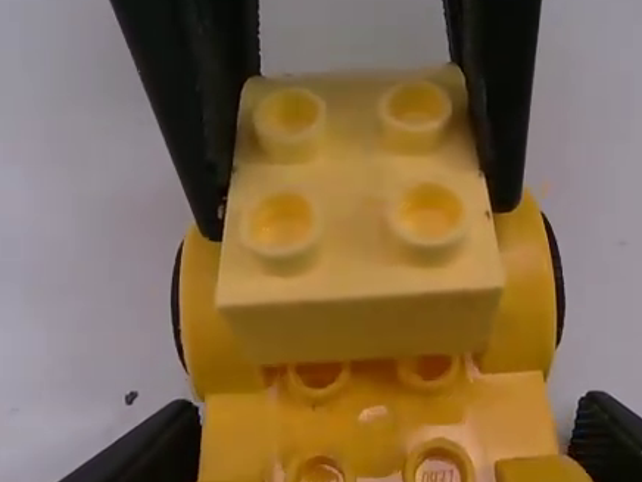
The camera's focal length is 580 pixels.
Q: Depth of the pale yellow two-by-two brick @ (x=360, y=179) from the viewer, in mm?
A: 73 millimeters
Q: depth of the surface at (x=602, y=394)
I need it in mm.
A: 86 millimeters
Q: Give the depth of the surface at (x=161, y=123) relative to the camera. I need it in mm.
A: 68 millimeters
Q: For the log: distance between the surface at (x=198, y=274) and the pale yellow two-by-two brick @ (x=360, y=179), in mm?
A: 28 millimeters
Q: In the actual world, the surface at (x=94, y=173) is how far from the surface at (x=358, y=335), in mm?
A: 94 millimeters
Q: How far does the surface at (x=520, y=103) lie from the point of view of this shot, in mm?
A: 64 millimeters
